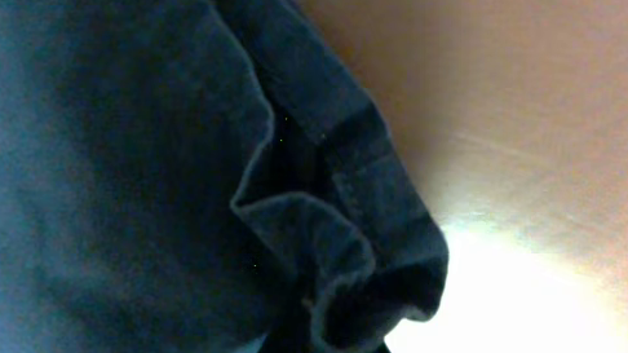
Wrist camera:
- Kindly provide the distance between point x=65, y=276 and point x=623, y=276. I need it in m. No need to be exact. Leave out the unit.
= 0.14
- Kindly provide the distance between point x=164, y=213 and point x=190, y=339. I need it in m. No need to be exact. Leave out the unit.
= 0.03
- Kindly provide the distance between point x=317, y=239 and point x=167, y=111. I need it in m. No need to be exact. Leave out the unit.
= 0.04
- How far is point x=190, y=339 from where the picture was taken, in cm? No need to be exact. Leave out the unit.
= 11
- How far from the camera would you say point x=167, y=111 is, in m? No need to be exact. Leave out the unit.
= 0.10
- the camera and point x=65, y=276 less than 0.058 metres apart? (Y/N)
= N
